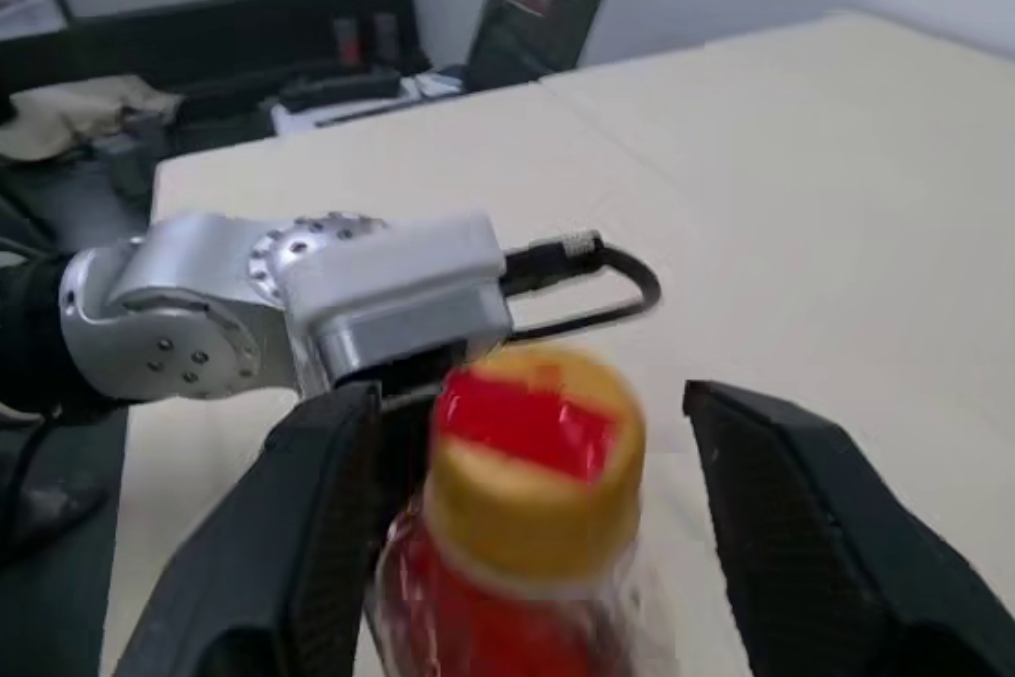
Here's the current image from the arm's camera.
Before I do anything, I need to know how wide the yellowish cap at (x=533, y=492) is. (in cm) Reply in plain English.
2.7 centimetres wide.

